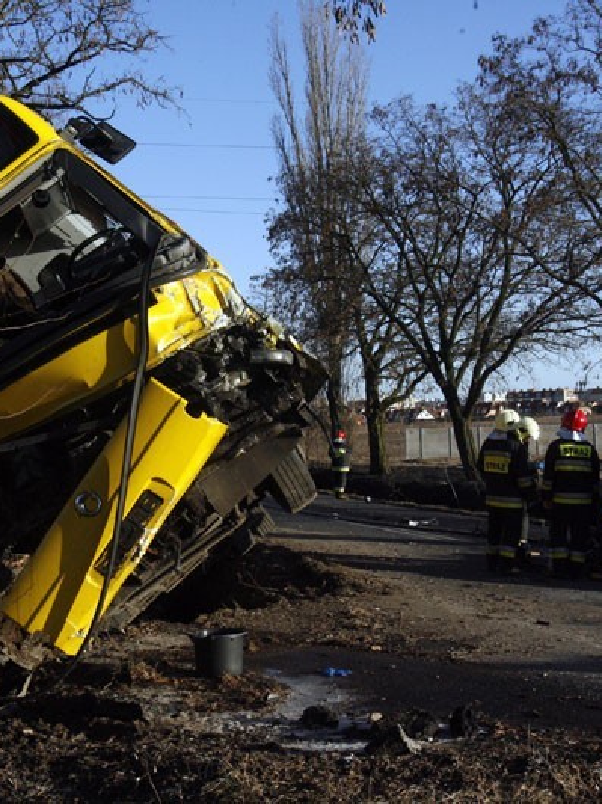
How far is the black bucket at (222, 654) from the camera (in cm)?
607.4
